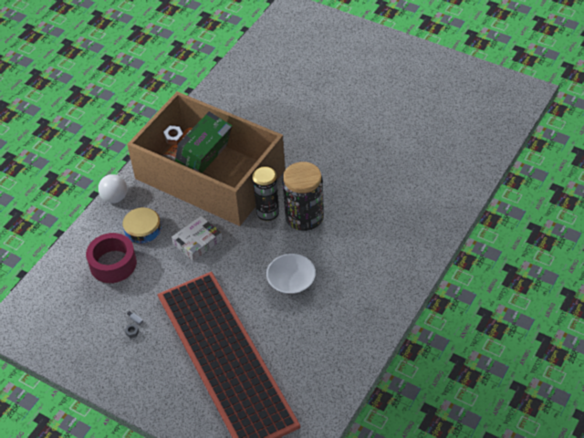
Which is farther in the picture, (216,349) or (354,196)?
(354,196)

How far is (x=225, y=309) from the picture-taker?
2.38 metres

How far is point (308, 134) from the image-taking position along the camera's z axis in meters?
2.72

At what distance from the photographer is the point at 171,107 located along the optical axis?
2653mm

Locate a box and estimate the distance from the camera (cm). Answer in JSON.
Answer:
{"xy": [197, 238], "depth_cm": 249.3}

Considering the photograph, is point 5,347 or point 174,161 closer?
point 5,347

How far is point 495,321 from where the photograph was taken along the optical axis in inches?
125.39

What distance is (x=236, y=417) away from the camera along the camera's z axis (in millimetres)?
2208

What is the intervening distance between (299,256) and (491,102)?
2.246ft

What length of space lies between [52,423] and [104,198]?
2.608ft

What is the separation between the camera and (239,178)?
2.63 metres

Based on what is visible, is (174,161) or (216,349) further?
(174,161)

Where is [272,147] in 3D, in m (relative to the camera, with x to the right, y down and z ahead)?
(-0.045, -0.164, 2.534)

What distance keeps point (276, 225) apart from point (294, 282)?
0.17 metres

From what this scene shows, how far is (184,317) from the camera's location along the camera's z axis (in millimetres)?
2371

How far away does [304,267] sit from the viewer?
244.7 cm

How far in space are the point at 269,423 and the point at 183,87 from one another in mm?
1909

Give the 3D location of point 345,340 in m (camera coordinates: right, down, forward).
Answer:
(0.112, 0.256, 2.333)
